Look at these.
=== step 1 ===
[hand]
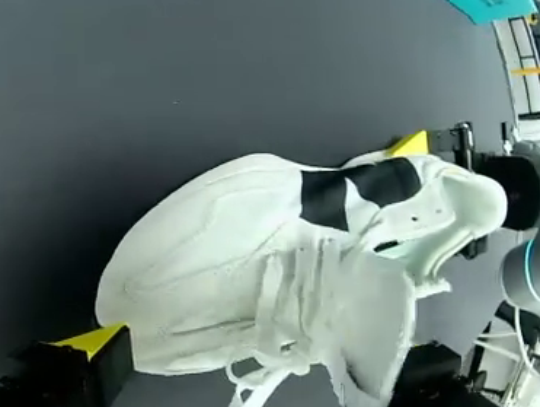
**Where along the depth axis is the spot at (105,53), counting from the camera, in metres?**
about 0.149 meters

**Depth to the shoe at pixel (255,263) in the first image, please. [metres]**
about 0.147 meters

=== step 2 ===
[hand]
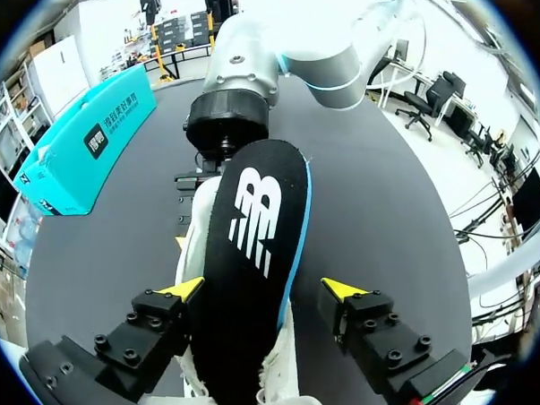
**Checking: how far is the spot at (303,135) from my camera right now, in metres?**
about 0.347 meters

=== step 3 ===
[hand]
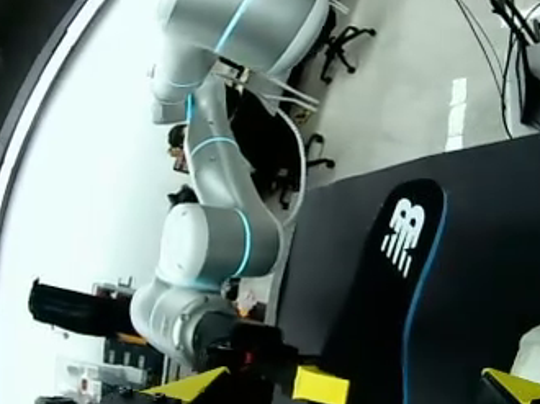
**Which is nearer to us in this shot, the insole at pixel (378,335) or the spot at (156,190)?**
the insole at pixel (378,335)

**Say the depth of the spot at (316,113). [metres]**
about 3.134 meters

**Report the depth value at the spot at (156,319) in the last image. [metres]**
about 0.401 meters

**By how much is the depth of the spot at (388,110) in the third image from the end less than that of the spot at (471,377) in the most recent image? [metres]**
0.124 meters

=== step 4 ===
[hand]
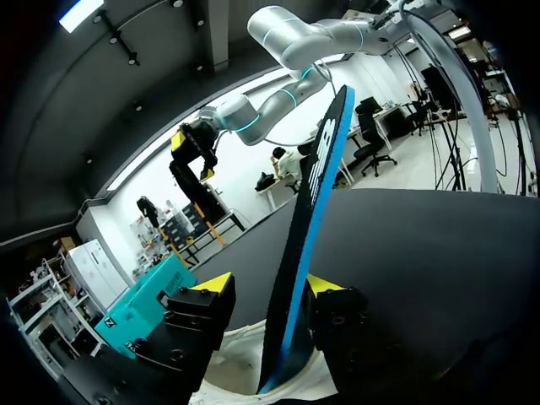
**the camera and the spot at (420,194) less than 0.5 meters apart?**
yes

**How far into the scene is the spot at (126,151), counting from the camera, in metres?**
about 2.388 meters

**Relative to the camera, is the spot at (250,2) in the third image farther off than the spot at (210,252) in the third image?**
no

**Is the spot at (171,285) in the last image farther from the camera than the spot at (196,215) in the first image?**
yes

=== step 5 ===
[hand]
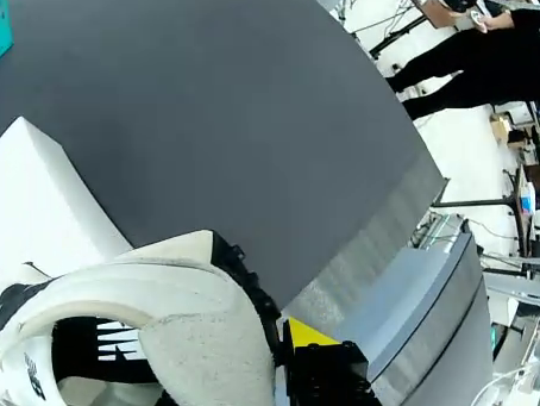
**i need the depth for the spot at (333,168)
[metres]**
about 0.476 meters

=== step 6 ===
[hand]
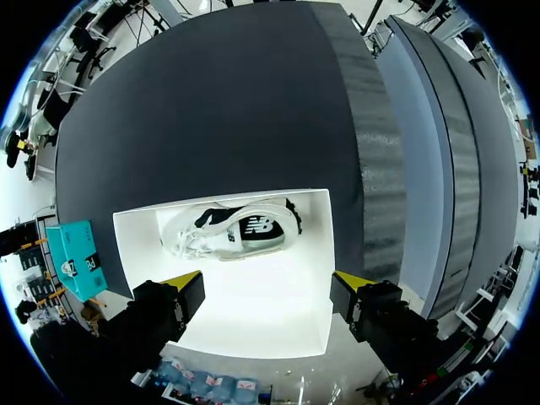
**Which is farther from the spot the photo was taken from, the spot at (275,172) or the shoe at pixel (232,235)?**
the spot at (275,172)

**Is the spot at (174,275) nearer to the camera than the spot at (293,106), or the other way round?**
the spot at (293,106)

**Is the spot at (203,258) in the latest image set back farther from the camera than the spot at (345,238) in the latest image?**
no

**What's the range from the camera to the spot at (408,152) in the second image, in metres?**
about 0.344 meters

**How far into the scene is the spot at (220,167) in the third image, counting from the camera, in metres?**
about 0.529 meters

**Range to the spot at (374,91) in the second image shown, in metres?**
about 2.513 meters

